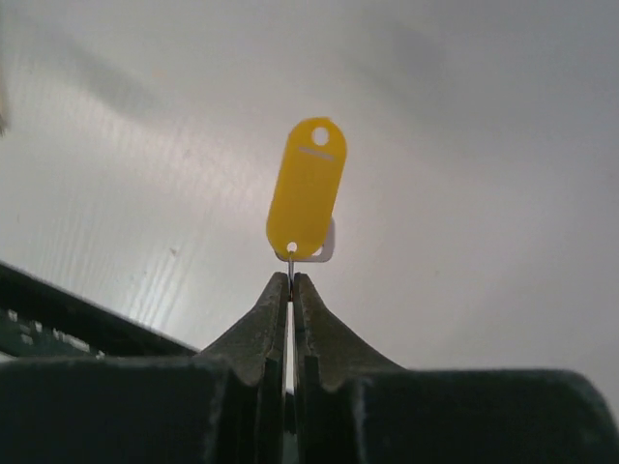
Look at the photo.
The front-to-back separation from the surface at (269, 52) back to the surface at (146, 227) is 52 mm.
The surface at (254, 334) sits 88 mm from the camera.
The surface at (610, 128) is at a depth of 196 mm.
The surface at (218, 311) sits 270 mm from the camera.
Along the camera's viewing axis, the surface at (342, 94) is 195 mm out.
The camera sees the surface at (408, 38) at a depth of 181 mm.
